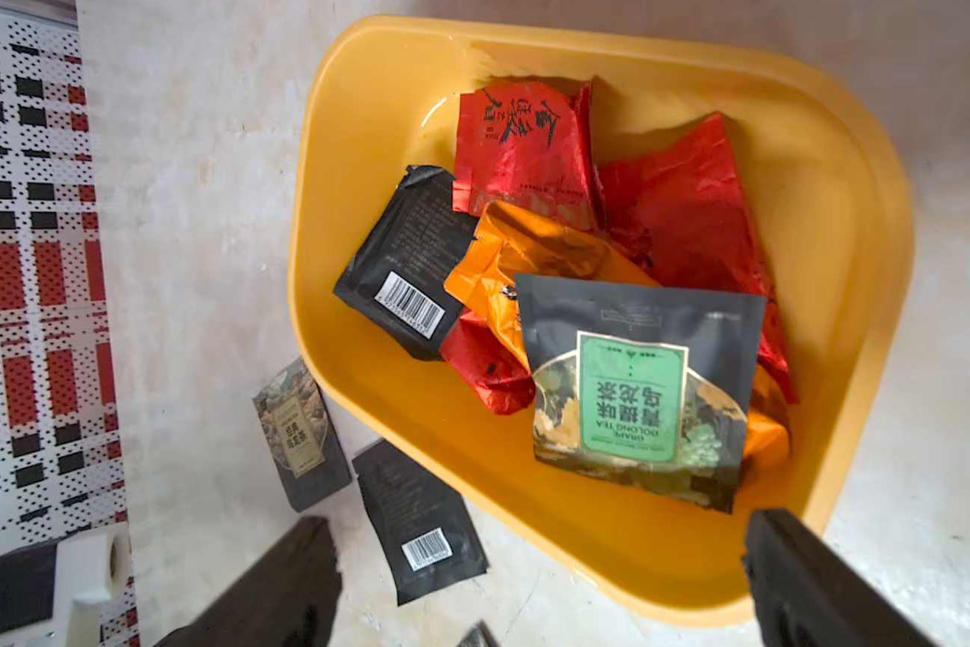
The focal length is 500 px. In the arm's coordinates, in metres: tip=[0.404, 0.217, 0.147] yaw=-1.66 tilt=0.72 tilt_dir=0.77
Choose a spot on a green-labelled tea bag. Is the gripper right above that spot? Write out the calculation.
Green-labelled tea bag: pixel (632, 393)
Where the gripper would land: (691, 421)
Gap right in the image ~ -0.019 m
Gap up in the image ~ 0.008 m
Image right, in the arm's axes = (cos(yaw), sin(yaw)) = (cos(-1.66), sin(-1.66)) = (-0.089, -0.996)
Image up, in the arm's axes = (-sin(yaw), cos(yaw)) = (0.996, -0.089)
Move = gap right * image right + gap up * image up = -0.019 * (-0.089, -0.996) + 0.008 * (0.996, -0.089) = (0.010, 0.018) m
New position = tip + move = (0.404, 0.217) + (0.010, 0.018) = (0.414, 0.235) m
Distance to move = sqrt(0.010**2 + 0.018**2) = 0.021 m
Lined up (within 0.02 m)? 0.021 >= 0.02, so no
